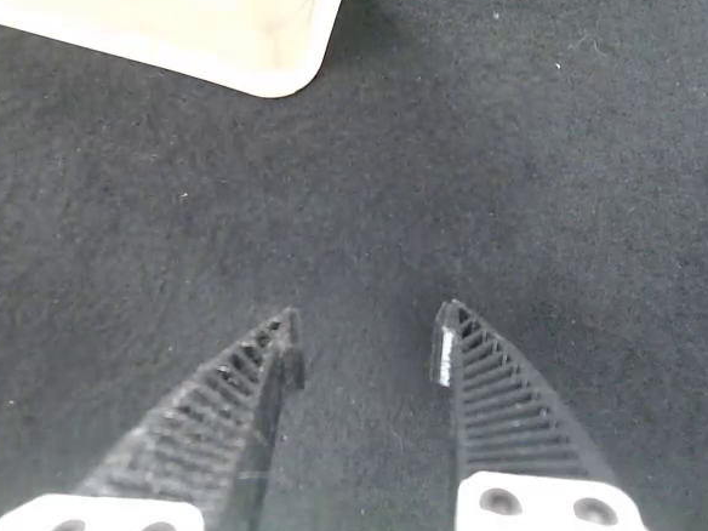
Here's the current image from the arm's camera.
Can you tell how far pixel [663, 92] is from the camera?
The camera sees pixel [663, 92] at a depth of 20.0 centimetres.
What depth does the camera see the basket located at [207, 21] at?
The basket located at [207, 21] is at a depth of 19.5 centimetres.
Straight-line distance, pixel [55, 255] to the basket located at [207, 21]?
The distance from pixel [55, 255] to the basket located at [207, 21] is 9.7 centimetres.
Depth reading at pixel [55, 255]?
In this image, the depth of pixel [55, 255] is roughly 18.5 centimetres.
Camera distance of pixel [130, 286]?
Looking through the camera, pixel [130, 286] is about 18.3 centimetres away.
